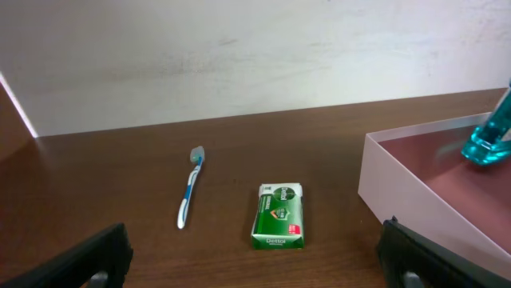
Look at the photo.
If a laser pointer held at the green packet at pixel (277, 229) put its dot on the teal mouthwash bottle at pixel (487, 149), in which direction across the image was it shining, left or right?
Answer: right
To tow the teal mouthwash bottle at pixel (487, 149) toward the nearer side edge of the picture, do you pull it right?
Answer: yes
